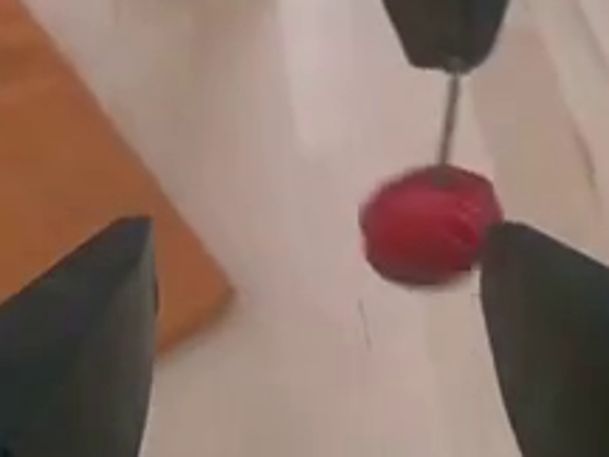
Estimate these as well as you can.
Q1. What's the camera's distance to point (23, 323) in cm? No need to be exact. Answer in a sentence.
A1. Seen from the camera, point (23, 323) lies at a depth of 7 cm.

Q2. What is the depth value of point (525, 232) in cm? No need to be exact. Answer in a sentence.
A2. Seen from the camera, point (525, 232) lies at a depth of 10 cm.

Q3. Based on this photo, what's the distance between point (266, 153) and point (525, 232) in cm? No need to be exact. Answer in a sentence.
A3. As the crow flies, point (266, 153) to point (525, 232) is 35 cm.

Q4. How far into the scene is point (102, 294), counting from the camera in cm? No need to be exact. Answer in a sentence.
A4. In this image, the depth of point (102, 294) is roughly 8 cm.

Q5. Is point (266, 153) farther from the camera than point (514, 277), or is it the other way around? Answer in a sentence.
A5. Between point (266, 153) and point (514, 277), the greater distance from the camera belongs to point (266, 153).

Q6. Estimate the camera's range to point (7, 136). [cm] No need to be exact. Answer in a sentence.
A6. The camera sees point (7, 136) at a depth of 43 cm.

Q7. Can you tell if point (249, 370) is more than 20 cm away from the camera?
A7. Yes

